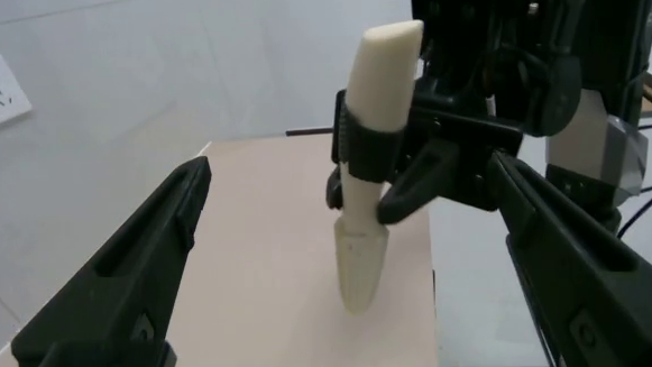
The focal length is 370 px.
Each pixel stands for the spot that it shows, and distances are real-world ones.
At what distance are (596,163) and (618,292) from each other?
0.37 m

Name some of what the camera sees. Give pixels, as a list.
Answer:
- utensil [383, 78]

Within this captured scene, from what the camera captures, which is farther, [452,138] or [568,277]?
[452,138]

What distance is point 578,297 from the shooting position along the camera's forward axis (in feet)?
0.28

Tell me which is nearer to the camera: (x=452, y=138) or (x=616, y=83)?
(x=452, y=138)

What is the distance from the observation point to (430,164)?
204mm

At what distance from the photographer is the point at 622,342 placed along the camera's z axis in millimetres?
73

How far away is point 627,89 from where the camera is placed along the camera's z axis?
0.33m

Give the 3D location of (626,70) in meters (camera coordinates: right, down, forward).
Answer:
(0.264, -0.099, 0.321)

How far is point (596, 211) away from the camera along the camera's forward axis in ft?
1.30

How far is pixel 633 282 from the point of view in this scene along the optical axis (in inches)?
3.04

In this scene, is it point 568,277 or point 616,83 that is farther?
point 616,83

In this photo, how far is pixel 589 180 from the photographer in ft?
1.26

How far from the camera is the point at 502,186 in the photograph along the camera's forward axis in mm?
120

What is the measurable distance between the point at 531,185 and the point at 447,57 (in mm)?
150

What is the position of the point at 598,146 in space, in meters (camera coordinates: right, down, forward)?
(0.272, -0.037, 0.364)

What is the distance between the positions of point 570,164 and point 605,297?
14.82 inches

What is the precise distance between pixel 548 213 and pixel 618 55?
31.7 cm
